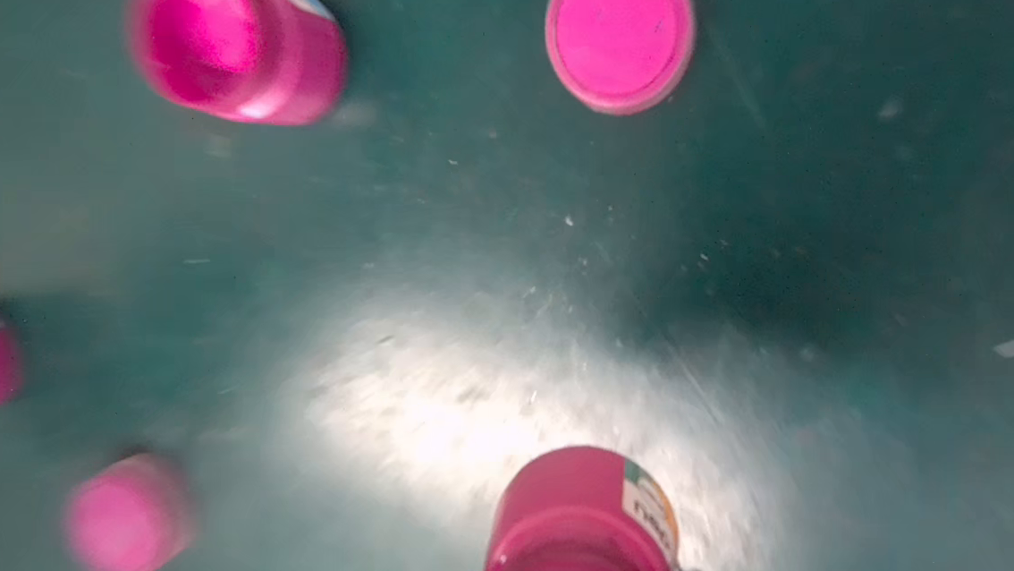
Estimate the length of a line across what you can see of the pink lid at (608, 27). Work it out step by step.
True size ≈ 3.4 cm
Endpoints: (545, 27), (694, 27)
Apparent size = 694 − 545 = 149 px
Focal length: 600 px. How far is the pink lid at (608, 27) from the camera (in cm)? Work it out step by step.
Depth = focal length × true size ÷ apparent size = 600 × 3.4 ÷ 149 = 13.7 cm
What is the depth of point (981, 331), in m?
0.141
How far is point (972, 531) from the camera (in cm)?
14.8
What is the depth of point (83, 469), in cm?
20.4
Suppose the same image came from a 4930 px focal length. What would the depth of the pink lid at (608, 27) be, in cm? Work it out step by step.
Depth = focal length × true size ÷ apparent size = 4930 × 3.4 ÷ 149 = 112.5 cm
